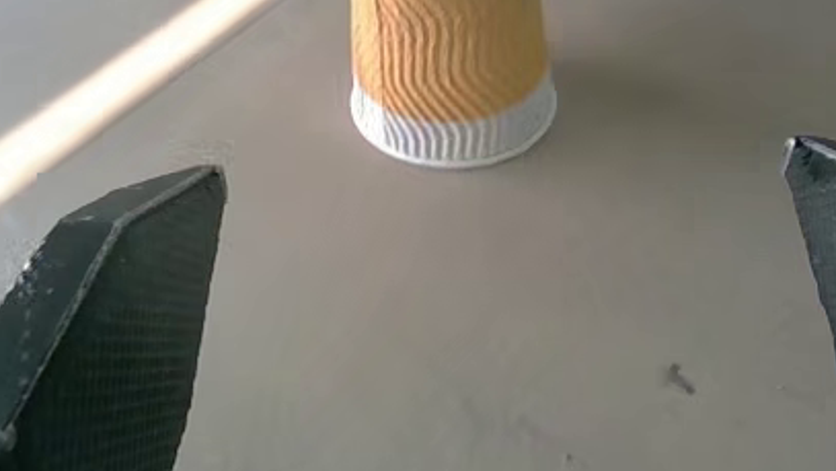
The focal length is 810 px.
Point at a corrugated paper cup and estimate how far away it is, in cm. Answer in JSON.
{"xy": [452, 62], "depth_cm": 25.1}
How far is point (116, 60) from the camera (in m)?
0.339
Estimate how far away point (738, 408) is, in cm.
19.6
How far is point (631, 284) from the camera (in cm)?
22.7
